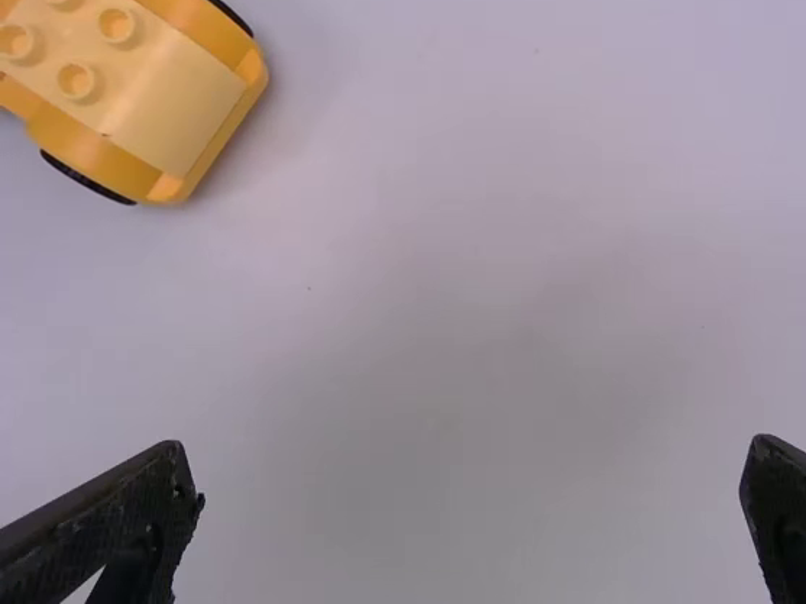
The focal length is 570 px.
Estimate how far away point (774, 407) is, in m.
0.19
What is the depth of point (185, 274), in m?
0.17
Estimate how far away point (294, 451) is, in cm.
17.3
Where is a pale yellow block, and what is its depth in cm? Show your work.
Position in the image: (81, 45)
Edge pixels: (80, 121), (152, 13)
Apparent size = sqrt((152 - 80)^2 + (121 - 13)^2) = 130 px
True size ≈ 3.1 cm
Depth = focal length * true size / apparent size = 570 * 3.1 / 130 = 13.6 cm
